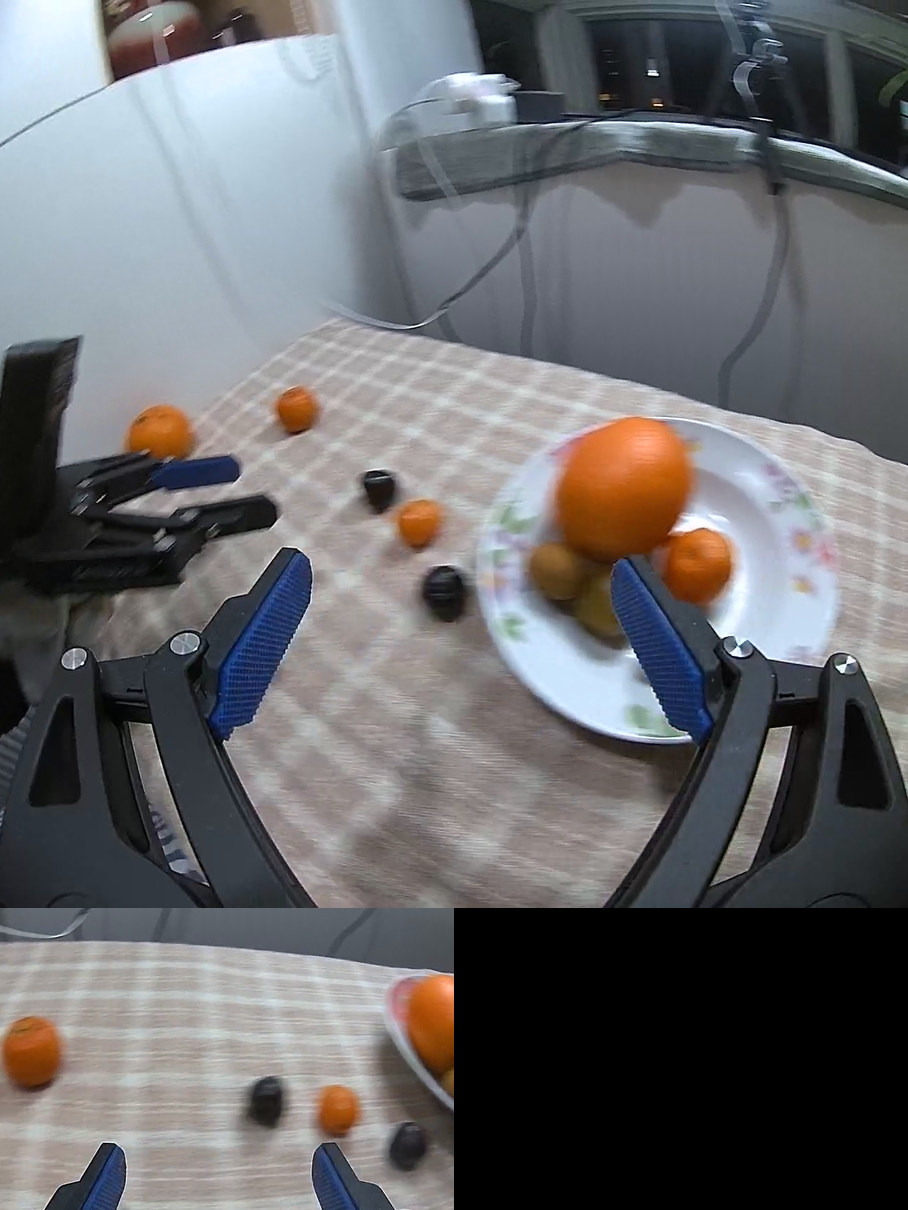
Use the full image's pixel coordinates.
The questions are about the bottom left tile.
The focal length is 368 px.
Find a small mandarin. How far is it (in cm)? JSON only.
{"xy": [338, 1109], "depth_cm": 19.1}
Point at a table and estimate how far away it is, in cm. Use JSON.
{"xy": [167, 993], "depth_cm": 26.3}
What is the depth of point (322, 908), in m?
0.468
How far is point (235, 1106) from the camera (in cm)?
20.5
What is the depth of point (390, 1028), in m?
0.225
